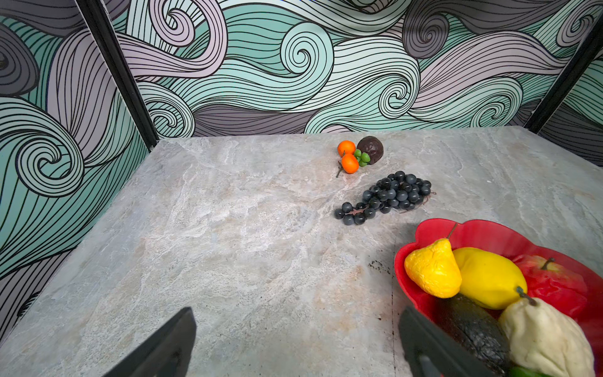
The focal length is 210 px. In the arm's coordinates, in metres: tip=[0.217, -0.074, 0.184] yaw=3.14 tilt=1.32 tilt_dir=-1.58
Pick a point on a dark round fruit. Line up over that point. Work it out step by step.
Dark round fruit: at (346, 207)
Where the gripper would land: below the picture
Error right in the picture ≈ 0.094 m
Error up in the picture ≈ 0.226 m
Picture right, in the arm's axes = (cos(yaw), sin(yaw)) = (cos(3.14), sin(3.14)) = (-1.000, 0.002)
Picture up, in the arm's axes = (-sin(yaw), cos(yaw)) = (-0.002, -1.000)
Move = error right × picture right + error up × picture up = 0.094 × (-1.000, 0.002) + 0.226 × (-0.002, -1.000) = (-0.094, -0.226) m
New position = tip + move = (0.217, -0.074) + (-0.094, -0.226) = (0.123, -0.300) m
Distance to move = √((-0.094)² + (-0.226)²) = 0.245 m
Lined up before the move (within 0.02 m)? 0.245 ≥ 0.02, so no
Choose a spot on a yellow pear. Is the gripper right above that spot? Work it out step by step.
Yellow pear: at (430, 264)
Where the gripper would land: below the picture
Error right in the picture ≈ 0.156 m
Error up in the picture ≈ 0.092 m
Picture right, in the arm's axes = (cos(yaw), sin(yaw)) = (cos(3.14), sin(3.14)) = (-1.000, 0.002)
Picture up, in the arm's axes = (-sin(yaw), cos(yaw)) = (-0.002, -1.000)
Move = error right × picture right + error up × picture up = 0.156 × (-1.000, 0.002) + 0.092 × (-0.002, -1.000) = (-0.156, -0.092) m
New position = tip + move = (0.217, -0.074) + (-0.156, -0.092) = (0.061, -0.166) m
Distance to move = √((-0.156)² + (-0.092)²) = 0.181 m
Lined up (within 0.02 m)? 0.181 ≥ 0.02, so no
